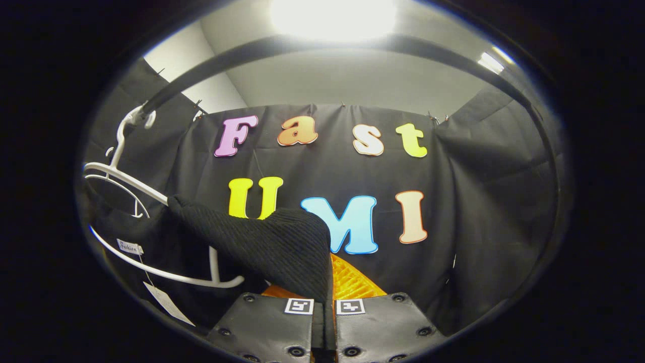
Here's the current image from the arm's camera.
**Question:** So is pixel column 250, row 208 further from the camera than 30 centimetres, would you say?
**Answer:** yep

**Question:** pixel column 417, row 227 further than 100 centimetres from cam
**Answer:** nope

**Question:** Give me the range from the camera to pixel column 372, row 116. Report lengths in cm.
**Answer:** around 91.4 centimetres

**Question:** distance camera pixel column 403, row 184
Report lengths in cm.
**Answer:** around 73.0 centimetres

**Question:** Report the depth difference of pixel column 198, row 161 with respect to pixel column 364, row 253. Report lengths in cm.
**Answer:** around 12.2 centimetres

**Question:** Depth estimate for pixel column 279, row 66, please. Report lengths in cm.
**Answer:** around 153.6 centimetres

